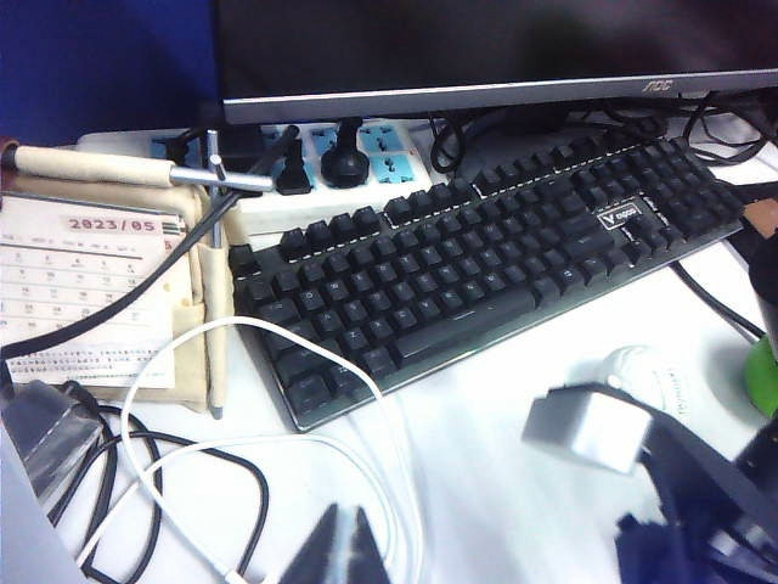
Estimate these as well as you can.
Prompt: For alignment with the keyboard @ (488, 275), is a rightward move of the end effector required?
Response: yes

Prompt: What's the approach distance from the fingertips to the desk calendar @ (92, 285) (centimetres)? Leave out the unit.
Response: 19.2

Prompt: Could you work out how far sideways the hand needs to shift to line up with the desk calendar @ (92, 285) (centimetres)? Leave out the unit. Count left as positive.
Response: 15.4

